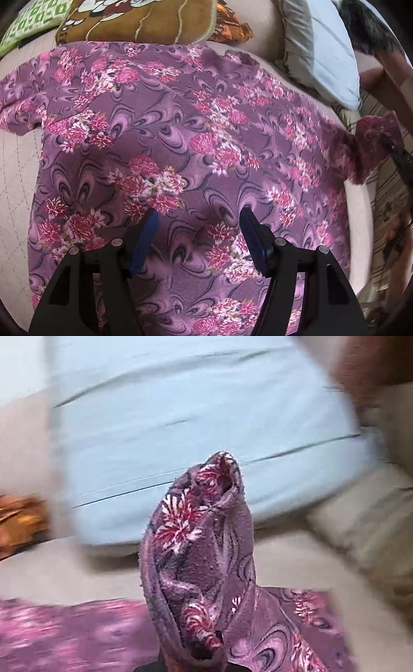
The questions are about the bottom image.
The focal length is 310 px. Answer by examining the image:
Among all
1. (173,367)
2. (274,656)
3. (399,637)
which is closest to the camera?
(274,656)

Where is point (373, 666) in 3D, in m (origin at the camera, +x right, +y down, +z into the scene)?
(0.137, 0.123, 0.200)

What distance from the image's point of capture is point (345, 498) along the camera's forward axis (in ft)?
1.18

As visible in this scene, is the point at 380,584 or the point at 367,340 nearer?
the point at 380,584

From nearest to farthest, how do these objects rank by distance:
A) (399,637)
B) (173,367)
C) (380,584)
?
1. (399,637)
2. (380,584)
3. (173,367)

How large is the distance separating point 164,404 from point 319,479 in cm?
19.4

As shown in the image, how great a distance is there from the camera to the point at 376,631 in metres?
0.23

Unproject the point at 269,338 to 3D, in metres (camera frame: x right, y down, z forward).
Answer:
(0.091, -0.238, 0.397)

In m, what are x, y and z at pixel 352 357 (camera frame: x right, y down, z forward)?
(0.223, -0.233, 0.407)

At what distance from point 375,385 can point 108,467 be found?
0.42 meters

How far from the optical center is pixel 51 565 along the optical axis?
1.258 feet

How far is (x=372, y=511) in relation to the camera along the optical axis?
32.8 cm

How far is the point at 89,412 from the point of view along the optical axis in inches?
12.67

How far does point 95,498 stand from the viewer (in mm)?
298

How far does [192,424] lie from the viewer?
1.097 ft

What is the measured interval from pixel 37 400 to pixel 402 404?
22.59 inches

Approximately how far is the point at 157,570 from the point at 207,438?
10.96 inches

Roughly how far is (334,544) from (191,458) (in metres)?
0.18

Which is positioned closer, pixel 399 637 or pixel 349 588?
pixel 399 637

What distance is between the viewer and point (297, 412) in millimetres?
361

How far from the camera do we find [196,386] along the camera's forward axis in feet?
1.14

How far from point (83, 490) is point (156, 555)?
25.8 cm
